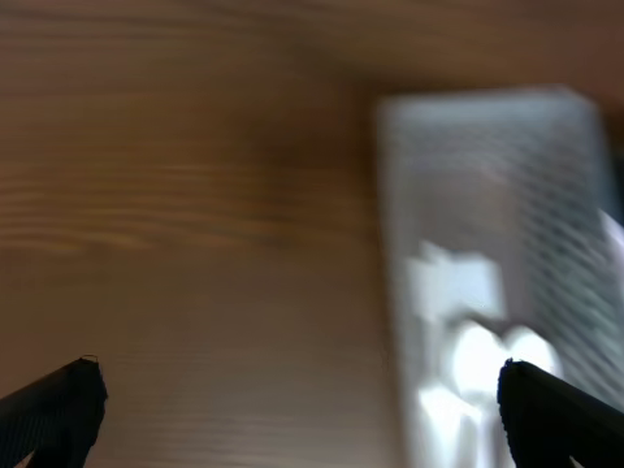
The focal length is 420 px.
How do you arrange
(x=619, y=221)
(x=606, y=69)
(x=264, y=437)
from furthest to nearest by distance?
(x=606, y=69) → (x=619, y=221) → (x=264, y=437)

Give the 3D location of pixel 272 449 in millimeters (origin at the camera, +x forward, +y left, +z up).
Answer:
(311, 30, -160)

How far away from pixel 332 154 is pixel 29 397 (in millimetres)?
313

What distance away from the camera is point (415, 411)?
1.041ft

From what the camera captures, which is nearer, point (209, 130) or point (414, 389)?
point (414, 389)

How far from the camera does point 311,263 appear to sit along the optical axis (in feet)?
1.119

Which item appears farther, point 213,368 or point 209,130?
point 209,130

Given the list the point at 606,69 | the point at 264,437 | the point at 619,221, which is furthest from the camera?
the point at 606,69

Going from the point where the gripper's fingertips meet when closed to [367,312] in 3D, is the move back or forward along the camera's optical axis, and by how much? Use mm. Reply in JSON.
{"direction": "forward", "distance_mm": 238}

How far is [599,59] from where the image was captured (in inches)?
15.02

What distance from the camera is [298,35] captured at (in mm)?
384

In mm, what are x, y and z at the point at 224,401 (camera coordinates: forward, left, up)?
(318, 67, -127)

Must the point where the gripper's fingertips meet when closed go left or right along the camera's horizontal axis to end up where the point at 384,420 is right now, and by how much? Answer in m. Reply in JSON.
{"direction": "right", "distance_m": 0.058}

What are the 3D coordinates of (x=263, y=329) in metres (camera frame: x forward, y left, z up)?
(0.330, 0.038, -0.075)

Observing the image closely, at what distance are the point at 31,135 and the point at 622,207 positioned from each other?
50.6cm

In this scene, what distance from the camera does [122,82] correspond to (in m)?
0.375

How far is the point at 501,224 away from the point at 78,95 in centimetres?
38.3

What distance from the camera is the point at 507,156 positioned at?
1.154ft

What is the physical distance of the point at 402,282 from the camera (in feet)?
1.109

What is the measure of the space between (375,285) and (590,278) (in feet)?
0.554

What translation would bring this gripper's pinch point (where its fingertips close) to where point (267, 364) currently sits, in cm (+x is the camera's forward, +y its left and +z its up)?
(22.9, 3.0, -6.7)

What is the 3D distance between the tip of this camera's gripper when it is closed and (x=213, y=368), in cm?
24.9

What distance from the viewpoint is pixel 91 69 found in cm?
37.8

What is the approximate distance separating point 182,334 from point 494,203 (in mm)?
273

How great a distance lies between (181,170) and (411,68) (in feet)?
0.727

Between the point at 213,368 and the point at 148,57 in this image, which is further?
the point at 148,57

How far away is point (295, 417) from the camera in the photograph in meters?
0.316
